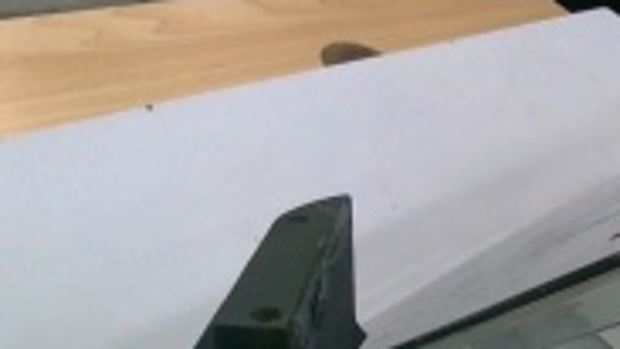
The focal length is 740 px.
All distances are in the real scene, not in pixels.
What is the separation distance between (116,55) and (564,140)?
0.753 feet

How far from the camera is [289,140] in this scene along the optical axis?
12.76 inches

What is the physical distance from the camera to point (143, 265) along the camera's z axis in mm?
252

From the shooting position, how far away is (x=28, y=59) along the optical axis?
35.9 cm

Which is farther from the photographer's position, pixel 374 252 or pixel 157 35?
pixel 157 35

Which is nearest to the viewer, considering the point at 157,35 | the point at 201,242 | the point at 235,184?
the point at 201,242

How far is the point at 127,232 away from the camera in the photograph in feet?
0.861

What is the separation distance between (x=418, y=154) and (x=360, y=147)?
0.029m

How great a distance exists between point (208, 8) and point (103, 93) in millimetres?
105

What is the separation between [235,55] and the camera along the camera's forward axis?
0.407 m

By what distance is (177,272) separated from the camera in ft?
0.831

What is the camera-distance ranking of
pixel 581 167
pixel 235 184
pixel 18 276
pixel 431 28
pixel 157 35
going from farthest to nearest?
pixel 431 28, pixel 157 35, pixel 581 167, pixel 235 184, pixel 18 276

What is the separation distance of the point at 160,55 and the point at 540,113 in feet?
0.661

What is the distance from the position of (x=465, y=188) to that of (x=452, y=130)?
0.044m

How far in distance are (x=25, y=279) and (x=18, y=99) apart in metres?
0.121

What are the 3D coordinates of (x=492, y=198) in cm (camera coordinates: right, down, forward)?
(8.4, 1.1, 33.0)

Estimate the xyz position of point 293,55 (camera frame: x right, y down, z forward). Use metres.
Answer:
(-0.007, -0.064, 0.422)

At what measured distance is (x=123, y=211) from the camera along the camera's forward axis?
269mm

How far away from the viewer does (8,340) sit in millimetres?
220

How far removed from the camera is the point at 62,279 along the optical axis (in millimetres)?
240

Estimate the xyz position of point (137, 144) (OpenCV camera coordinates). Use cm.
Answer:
(-6.4, -1.1, 29.9)

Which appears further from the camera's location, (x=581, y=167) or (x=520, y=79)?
(x=520, y=79)
